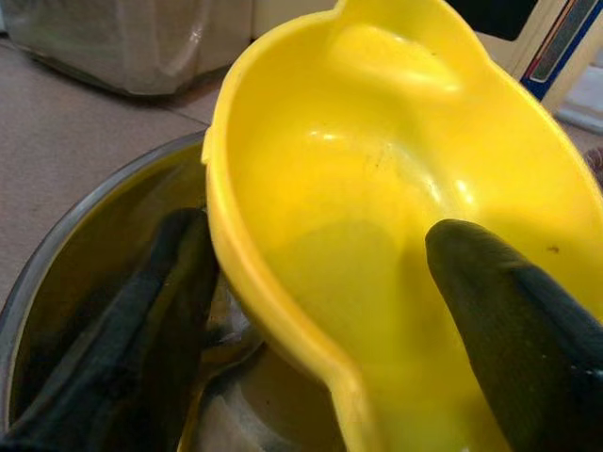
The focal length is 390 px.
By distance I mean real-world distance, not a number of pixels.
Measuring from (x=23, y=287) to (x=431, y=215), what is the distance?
13.3 centimetres

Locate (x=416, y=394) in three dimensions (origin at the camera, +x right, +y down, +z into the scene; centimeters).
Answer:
(2.7, 4.0, 8.9)

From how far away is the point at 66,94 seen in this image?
0.737 ft

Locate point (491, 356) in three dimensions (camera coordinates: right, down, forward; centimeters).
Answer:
(3.6, 2.5, 7.2)

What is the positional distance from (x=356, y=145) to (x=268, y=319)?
89mm

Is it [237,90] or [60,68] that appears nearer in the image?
[237,90]

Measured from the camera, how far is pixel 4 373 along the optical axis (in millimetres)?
94

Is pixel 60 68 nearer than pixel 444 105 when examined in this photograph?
No

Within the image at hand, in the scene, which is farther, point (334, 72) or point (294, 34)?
point (334, 72)

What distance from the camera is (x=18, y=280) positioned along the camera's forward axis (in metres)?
0.12

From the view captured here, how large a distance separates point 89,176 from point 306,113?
0.12 m

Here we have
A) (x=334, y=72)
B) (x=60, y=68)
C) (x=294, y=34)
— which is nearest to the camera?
(x=294, y=34)

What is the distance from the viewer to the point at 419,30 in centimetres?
12.9

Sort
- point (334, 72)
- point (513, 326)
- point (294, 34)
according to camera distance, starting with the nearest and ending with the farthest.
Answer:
1. point (513, 326)
2. point (294, 34)
3. point (334, 72)

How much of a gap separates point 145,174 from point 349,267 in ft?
0.28

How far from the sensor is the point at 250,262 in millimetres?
63

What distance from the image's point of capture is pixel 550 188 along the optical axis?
0.407ft

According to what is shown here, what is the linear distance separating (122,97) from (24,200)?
9.9cm

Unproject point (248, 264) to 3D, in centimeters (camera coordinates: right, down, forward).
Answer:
(-0.9, 0.6, 6.3)

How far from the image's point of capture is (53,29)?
0.21 meters

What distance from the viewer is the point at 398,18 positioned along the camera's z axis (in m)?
0.13

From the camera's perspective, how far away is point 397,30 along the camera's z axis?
5.08 inches

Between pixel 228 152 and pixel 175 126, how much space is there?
0.17 meters
